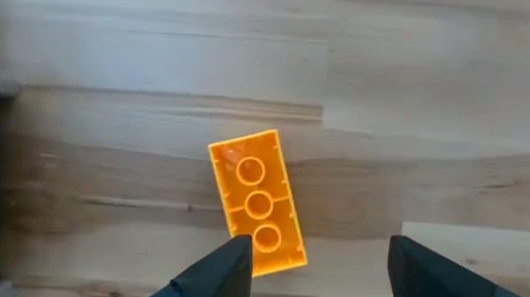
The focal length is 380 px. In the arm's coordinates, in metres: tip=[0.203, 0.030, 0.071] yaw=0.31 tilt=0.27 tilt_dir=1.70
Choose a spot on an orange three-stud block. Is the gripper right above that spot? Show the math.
Orange three-stud block: at (257, 203)
Where the gripper would land: (303, 210)
Offset right in the image ≈ -0.023 m
Offset up in the image ≈ 0.007 m
Image right, in the arm's axes = (cos(yaw), sin(yaw)) = (cos(0.31), sin(0.31)) = (0.952, 0.305)
Image up, in the arm's axes = (-sin(yaw), cos(yaw)) = (-0.305, 0.952)
Move = offset right * image right + offset up * image up = -0.023 * (0.952, 0.305) + 0.007 * (-0.305, 0.952) = (-0.024, 0.000) m
New position = tip + move = (0.203, 0.030) + (-0.024, 0.000) = (0.179, 0.030) m
Distance to move = sqrt((-0.024)^2 + 0.000^2) = 0.024 m
Lined up (within 0.02 m)? 0.024 >= 0.02, so no
